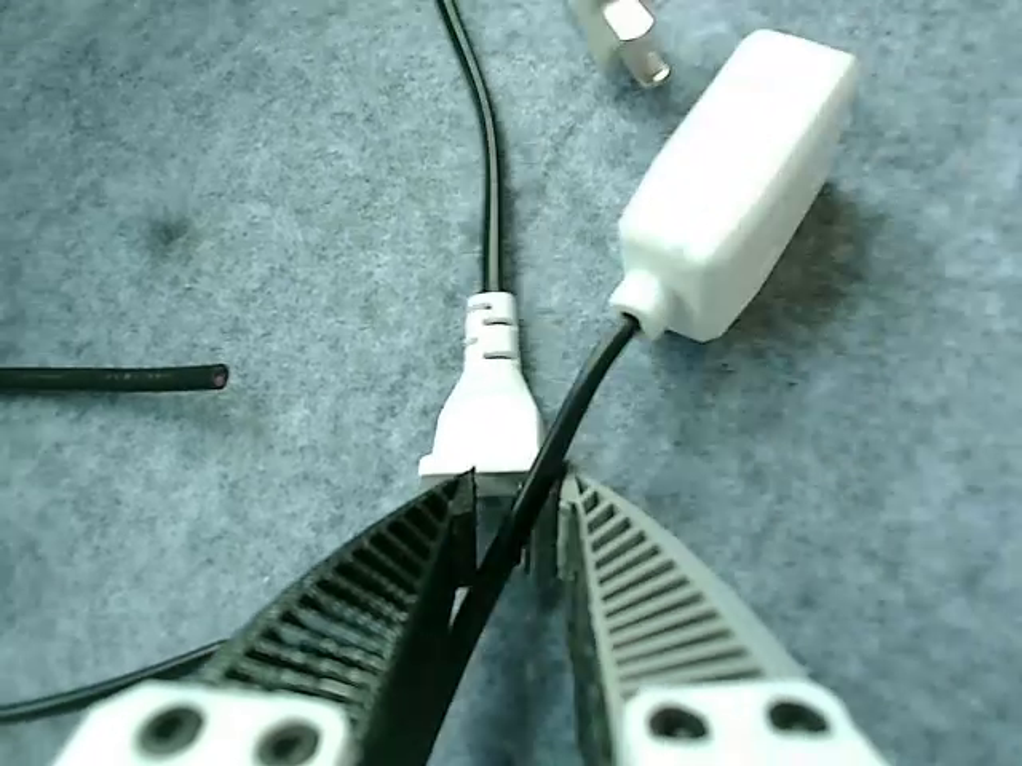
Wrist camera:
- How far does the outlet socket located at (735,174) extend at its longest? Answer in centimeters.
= 5
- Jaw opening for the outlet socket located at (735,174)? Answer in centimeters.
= 3
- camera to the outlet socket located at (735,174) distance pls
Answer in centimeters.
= 11
